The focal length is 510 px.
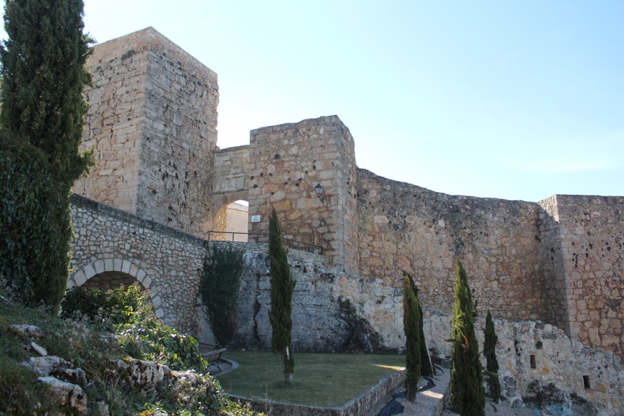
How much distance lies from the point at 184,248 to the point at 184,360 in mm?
5786

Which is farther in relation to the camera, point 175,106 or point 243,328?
point 175,106

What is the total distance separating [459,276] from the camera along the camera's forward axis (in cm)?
909

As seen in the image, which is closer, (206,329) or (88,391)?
(88,391)

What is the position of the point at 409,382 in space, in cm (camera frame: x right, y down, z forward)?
(156, 279, 816)

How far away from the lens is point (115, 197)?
14438mm

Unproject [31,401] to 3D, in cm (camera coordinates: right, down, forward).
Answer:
(-187, 129, 339)

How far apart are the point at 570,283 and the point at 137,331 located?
49.6 ft

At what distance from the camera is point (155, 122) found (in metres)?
14.9

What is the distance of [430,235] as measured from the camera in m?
17.1

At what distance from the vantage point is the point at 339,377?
27.1ft

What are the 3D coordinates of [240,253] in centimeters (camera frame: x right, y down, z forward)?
(-179, 114, 1273)

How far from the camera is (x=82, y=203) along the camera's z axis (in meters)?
9.56

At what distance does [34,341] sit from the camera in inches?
170

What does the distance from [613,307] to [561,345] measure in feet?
14.6

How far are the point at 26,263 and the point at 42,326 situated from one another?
6.73 feet

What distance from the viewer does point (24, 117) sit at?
739 centimetres

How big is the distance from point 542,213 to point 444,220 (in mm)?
3800

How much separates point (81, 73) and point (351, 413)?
647cm

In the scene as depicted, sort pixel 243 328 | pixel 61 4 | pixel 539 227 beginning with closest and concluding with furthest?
pixel 61 4, pixel 243 328, pixel 539 227

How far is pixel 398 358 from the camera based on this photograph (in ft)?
35.3

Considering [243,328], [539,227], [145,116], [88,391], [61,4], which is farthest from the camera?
[539,227]
